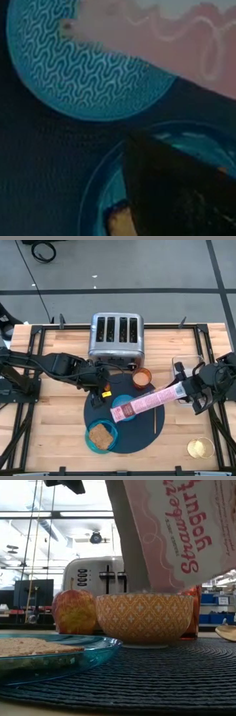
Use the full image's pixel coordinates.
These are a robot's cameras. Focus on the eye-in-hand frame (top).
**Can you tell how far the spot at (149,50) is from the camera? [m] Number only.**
0.218

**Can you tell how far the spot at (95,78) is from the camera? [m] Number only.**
0.301

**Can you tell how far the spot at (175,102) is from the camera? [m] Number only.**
0.379

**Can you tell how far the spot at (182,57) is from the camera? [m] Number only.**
0.199

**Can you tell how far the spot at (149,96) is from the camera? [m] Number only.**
0.311

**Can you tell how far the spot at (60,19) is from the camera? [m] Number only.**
0.296

